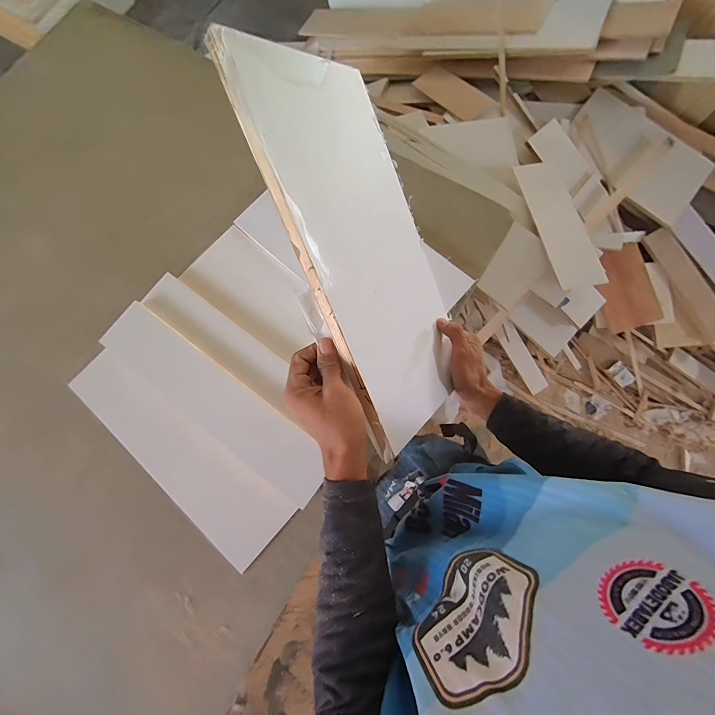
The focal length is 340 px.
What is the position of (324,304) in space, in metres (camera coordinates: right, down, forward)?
(-0.035, -0.055, 0.355)

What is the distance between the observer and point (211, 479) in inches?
22.59

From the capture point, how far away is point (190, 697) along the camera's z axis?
1.749 ft

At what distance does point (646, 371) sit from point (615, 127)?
35.56 inches

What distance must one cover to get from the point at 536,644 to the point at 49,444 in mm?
755

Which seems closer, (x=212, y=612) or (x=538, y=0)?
(x=212, y=612)

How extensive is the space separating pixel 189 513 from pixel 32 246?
0.702m

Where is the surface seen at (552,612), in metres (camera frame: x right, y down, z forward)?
(0.123, 0.162, 0.214)

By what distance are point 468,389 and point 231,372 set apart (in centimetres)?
41.1

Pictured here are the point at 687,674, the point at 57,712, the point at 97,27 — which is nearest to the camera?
the point at 687,674

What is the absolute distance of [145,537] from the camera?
23.49 inches

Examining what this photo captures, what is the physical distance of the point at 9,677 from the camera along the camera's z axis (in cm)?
55.7

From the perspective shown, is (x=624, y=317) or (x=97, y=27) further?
(x=624, y=317)

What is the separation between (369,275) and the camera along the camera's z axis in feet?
1.350

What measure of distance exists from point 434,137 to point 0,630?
1601 millimetres

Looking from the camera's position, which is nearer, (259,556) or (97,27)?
(259,556)

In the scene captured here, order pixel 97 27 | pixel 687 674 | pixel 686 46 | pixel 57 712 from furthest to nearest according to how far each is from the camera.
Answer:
pixel 686 46
pixel 97 27
pixel 57 712
pixel 687 674

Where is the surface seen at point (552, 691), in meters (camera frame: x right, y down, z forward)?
(0.106, 0.180, 0.183)

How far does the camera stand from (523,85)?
1296 millimetres

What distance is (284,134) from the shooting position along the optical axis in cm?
34.4

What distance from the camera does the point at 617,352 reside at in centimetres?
132.5

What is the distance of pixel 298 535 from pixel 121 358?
0.445 metres

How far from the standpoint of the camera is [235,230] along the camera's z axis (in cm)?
68.9
